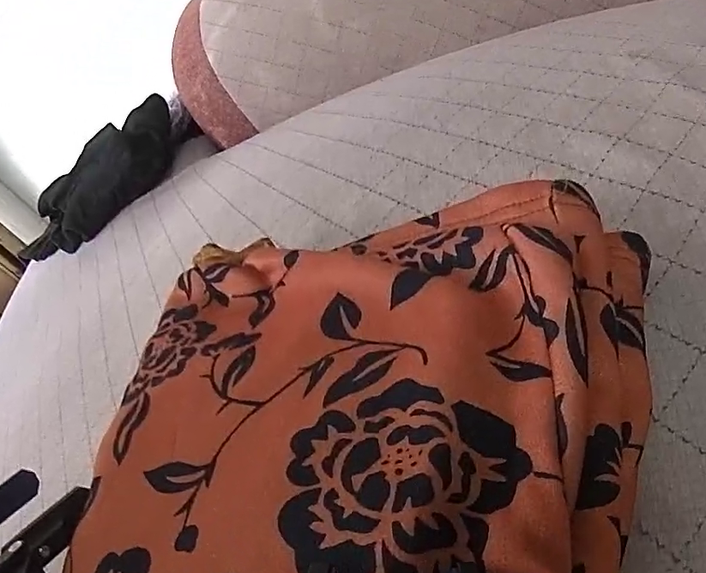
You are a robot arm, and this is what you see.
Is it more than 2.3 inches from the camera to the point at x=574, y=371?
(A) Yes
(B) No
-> A
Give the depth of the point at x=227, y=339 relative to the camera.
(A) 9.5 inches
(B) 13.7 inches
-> A
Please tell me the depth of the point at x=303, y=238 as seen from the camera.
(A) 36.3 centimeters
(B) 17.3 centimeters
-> A
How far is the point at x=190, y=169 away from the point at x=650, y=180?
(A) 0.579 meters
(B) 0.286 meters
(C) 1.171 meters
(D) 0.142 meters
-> A
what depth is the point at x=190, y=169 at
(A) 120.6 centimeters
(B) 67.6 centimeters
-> B
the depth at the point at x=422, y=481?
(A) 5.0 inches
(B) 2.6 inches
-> A
